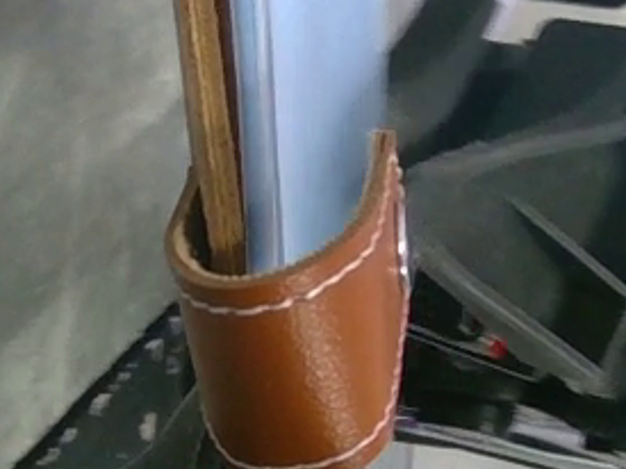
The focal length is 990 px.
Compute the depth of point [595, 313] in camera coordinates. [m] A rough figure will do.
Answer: About 0.24 meters.
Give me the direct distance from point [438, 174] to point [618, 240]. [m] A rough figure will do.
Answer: About 0.07 meters.
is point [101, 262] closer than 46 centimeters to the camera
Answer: Yes.
